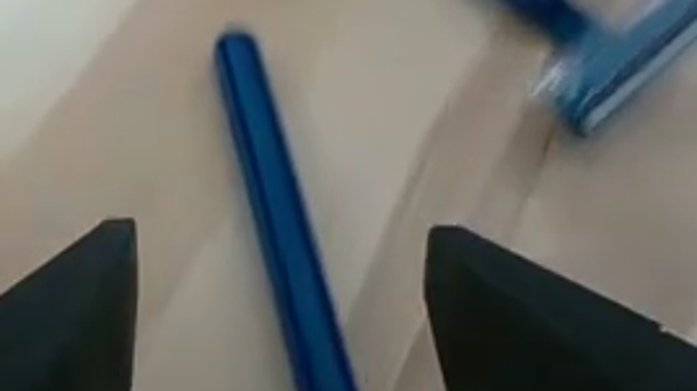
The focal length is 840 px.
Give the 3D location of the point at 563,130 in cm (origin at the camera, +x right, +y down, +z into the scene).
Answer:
(4.4, -1.4, 18.5)

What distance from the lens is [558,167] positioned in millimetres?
181

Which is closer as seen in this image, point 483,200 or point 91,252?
point 91,252

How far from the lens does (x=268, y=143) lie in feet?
0.55

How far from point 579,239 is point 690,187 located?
0.088 ft

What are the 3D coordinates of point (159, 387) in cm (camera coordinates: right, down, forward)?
(-3.5, 3.5, 15.3)

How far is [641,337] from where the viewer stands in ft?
0.27

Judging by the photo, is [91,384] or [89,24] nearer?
[91,384]

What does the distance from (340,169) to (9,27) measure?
81 mm

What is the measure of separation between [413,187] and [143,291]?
58 mm

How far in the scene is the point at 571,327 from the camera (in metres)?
0.08

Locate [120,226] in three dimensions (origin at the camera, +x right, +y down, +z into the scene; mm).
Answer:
(-29, 4, 104)

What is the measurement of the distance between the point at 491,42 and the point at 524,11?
0.035ft

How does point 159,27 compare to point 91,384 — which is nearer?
point 91,384

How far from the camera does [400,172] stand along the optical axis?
6.94 inches

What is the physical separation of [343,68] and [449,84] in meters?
0.02

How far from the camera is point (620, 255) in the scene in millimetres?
175

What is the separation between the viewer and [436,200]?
17.5cm

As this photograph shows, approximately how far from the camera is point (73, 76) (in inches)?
6.92

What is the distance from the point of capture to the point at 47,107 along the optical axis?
0.17 meters

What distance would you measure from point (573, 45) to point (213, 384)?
4.10 inches
